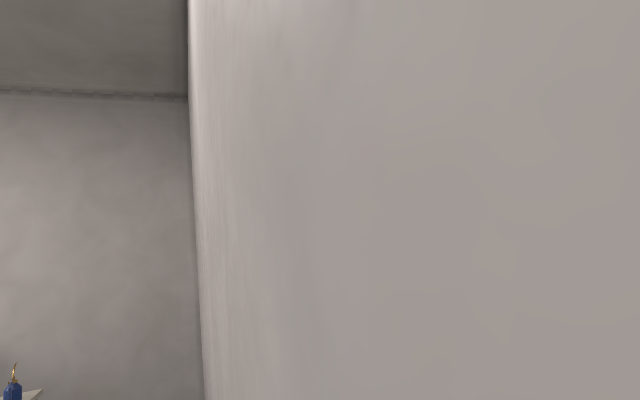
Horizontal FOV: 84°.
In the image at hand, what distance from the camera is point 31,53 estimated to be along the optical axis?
2.30 meters

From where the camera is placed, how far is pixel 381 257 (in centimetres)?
11.8

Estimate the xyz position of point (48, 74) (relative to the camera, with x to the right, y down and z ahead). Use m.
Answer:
(-1.961, -0.907, 2.568)

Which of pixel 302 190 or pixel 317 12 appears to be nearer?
pixel 317 12

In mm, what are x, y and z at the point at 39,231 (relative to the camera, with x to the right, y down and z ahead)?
(-2091, 235, 2649)

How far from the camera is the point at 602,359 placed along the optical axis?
5.6 cm

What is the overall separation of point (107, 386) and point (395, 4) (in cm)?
333.8

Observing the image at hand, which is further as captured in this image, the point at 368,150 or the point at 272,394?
the point at 272,394

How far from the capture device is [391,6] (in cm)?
10.6

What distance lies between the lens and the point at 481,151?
0.08 meters

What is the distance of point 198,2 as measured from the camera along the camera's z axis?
1.01 metres

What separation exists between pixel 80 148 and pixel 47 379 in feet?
5.62

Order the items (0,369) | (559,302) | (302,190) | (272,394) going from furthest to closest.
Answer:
1. (0,369)
2. (272,394)
3. (302,190)
4. (559,302)

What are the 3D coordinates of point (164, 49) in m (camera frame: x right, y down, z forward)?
(-1.052, -1.018, 2.404)

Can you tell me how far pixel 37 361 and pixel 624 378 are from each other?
3.41 metres

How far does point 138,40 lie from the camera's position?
227.8 centimetres

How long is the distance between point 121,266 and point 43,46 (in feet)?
5.26

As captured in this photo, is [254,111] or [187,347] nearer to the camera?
[254,111]

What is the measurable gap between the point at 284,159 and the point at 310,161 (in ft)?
0.17

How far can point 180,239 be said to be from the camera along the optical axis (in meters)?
2.97

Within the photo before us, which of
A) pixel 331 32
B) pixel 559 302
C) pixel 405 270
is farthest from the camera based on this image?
pixel 331 32

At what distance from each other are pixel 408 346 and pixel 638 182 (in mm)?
75

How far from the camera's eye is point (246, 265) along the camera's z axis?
401 mm
